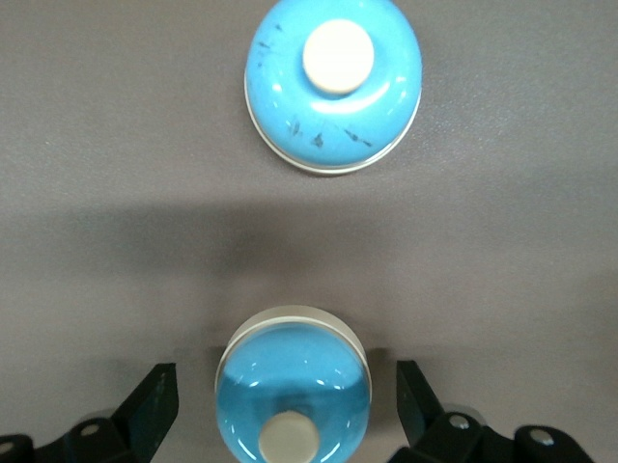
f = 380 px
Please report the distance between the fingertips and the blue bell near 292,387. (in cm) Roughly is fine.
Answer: Around 4 centimeters
